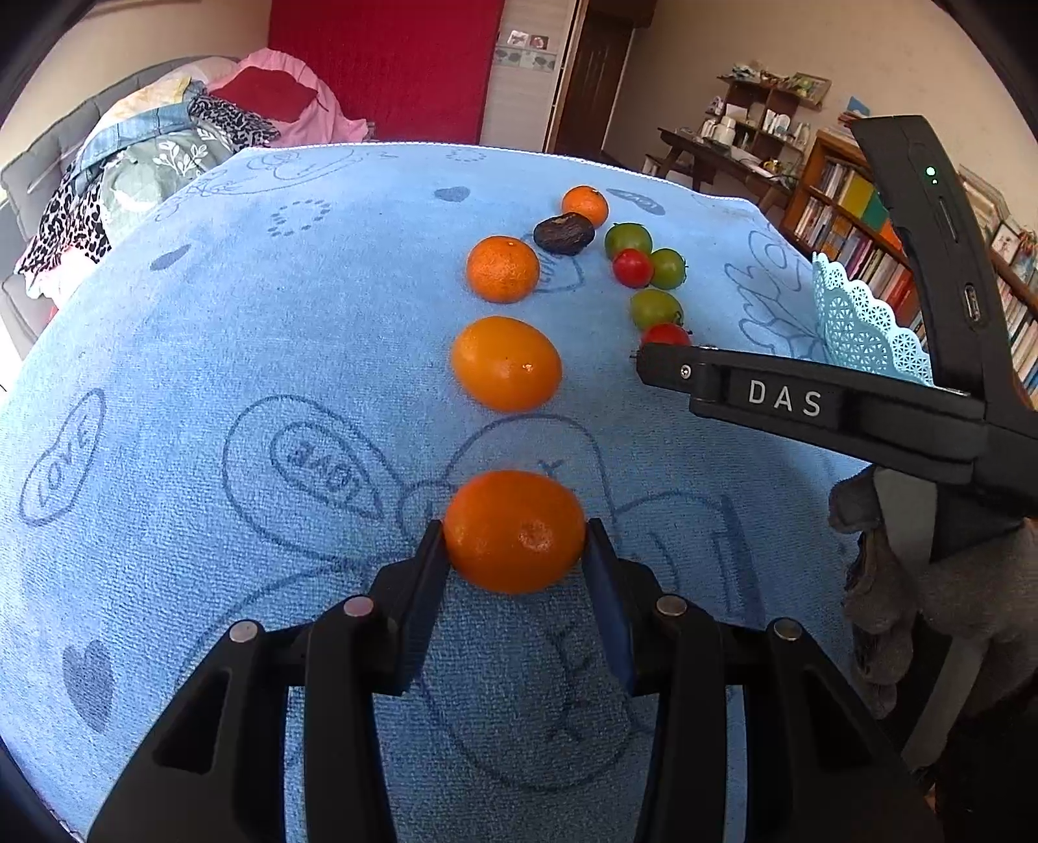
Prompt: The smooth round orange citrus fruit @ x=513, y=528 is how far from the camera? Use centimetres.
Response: It's 10.5 centimetres away.

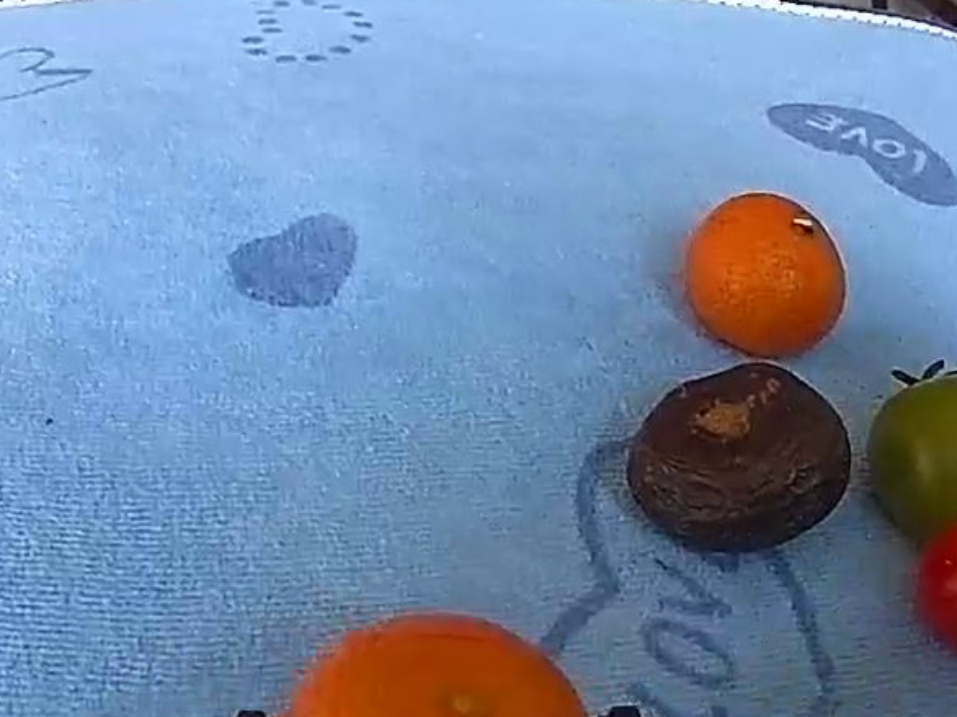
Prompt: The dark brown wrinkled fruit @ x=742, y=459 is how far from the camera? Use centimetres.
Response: It's 17.9 centimetres away.

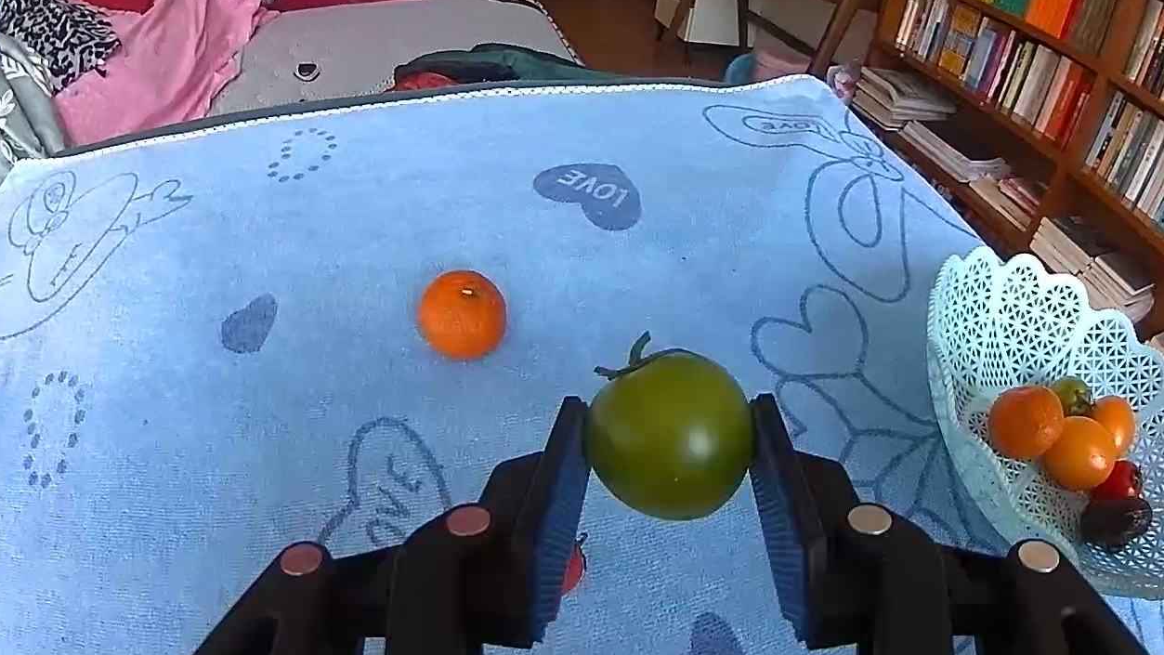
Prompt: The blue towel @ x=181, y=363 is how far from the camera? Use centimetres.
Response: It's 19.4 centimetres away.

